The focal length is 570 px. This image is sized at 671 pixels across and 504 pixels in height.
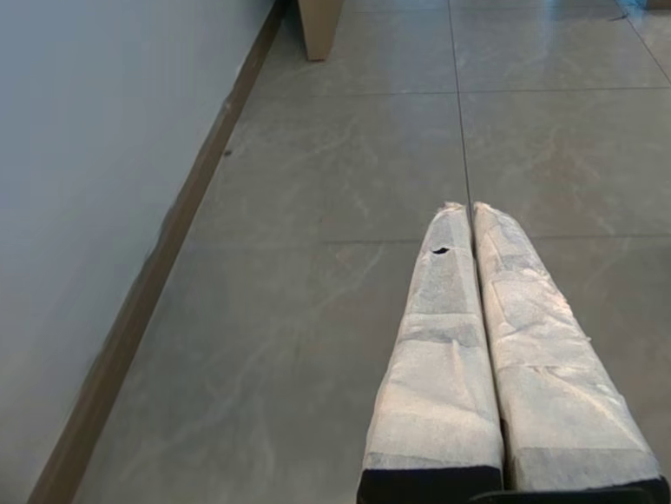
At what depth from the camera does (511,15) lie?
194.4 centimetres

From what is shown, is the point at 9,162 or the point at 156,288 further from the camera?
the point at 156,288

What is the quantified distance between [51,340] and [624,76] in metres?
1.556

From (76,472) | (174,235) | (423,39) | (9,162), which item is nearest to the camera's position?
(9,162)

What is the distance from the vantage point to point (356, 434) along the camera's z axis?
0.837 meters

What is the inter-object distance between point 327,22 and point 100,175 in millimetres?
1107

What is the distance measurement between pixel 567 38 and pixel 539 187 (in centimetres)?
82.5

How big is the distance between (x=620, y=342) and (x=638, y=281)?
0.159m

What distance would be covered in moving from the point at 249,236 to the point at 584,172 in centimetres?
77.2

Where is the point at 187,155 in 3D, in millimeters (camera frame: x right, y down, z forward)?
(-319, -212, 1297)

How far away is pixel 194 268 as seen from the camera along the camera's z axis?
46.34 inches

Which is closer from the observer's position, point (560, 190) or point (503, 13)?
point (560, 190)

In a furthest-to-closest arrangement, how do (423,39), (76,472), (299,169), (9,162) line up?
(423,39), (299,169), (76,472), (9,162)

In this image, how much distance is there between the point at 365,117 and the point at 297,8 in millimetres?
843

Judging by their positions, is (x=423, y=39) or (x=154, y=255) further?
(x=423, y=39)

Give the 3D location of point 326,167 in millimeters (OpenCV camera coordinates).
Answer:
(-17, -204, 1385)

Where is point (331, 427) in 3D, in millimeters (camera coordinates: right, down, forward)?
(-4, 269, 877)

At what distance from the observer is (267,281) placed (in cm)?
112.6

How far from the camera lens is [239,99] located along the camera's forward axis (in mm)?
1612

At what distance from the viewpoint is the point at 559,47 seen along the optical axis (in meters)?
1.728

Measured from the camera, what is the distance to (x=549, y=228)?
1.130 meters

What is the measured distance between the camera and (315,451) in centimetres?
85.2

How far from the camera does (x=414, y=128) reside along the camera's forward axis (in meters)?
1.467
